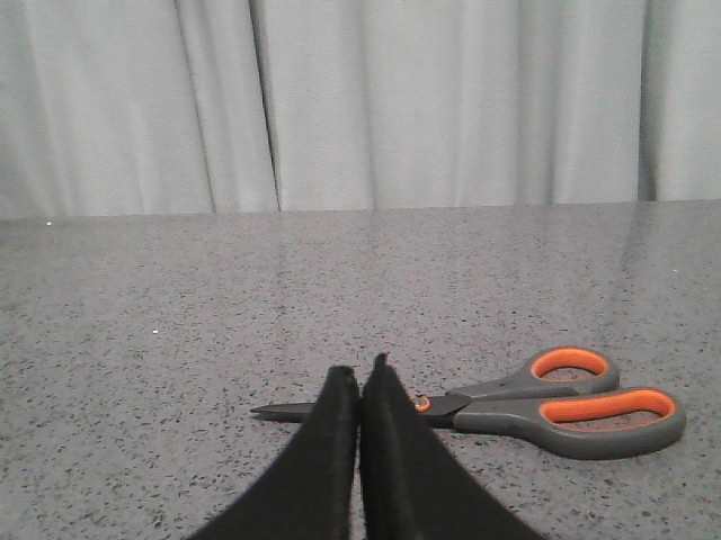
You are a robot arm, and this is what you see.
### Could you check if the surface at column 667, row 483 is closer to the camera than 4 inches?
No

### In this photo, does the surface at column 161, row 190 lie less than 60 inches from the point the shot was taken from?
Yes

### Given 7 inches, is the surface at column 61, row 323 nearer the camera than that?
No

